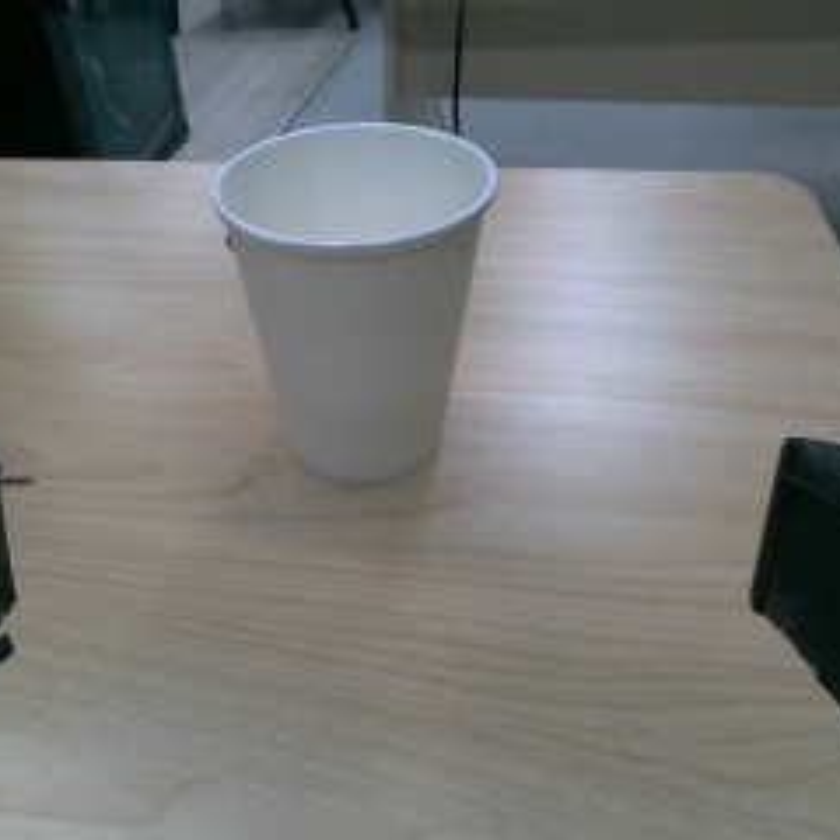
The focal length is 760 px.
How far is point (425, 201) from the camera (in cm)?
22.9
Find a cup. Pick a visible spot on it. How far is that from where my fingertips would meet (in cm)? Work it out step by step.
Where the fingertips would meet: at (376, 464), depth ≈ 11.2 cm
Cup: at (351, 201), depth ≈ 23.9 cm
Ahead = object depth − fingertip depth = 23.9 − 11.2 = 12.7 cm
Right of the fingertips ≈ 0.2 cm
Down from the fingertips ≈ -7.5 cm
Distance = √(ahead² + right² + down²) = √(12.7² + 0.2² + (-7.5)²) = 14.8 cm
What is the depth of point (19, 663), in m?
0.202
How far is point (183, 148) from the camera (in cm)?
216.4
